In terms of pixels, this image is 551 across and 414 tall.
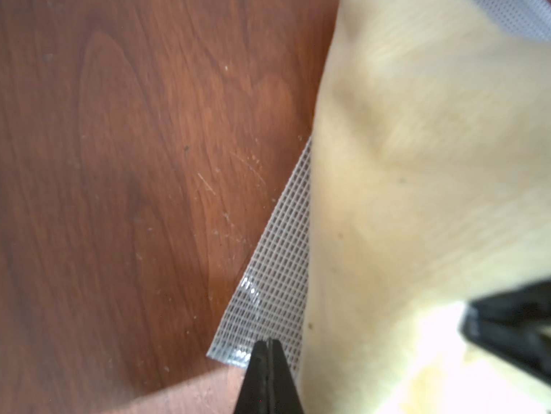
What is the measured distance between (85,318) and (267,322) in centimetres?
7.4

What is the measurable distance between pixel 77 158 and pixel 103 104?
21 mm

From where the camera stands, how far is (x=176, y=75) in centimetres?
9.6

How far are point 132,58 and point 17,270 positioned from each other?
0.273 feet

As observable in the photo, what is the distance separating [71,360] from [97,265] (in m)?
0.036

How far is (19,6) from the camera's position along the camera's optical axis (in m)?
0.080

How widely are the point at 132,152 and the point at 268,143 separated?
55 mm

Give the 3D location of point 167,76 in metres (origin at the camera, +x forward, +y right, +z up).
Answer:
(0.095, -0.043, 0.048)

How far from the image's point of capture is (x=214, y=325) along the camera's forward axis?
4.26 inches

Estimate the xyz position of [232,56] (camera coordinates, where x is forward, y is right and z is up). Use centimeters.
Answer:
(10.2, -1.9, 5.9)

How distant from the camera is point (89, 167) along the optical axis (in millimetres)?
89

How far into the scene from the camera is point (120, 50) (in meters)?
0.090

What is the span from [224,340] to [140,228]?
0.059 m

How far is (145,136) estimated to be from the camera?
0.309 feet

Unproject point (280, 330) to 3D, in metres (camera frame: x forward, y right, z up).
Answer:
(0.119, 0.002, -0.056)

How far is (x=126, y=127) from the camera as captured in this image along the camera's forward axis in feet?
0.303

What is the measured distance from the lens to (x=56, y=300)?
0.089m

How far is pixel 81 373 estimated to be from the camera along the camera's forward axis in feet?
0.307
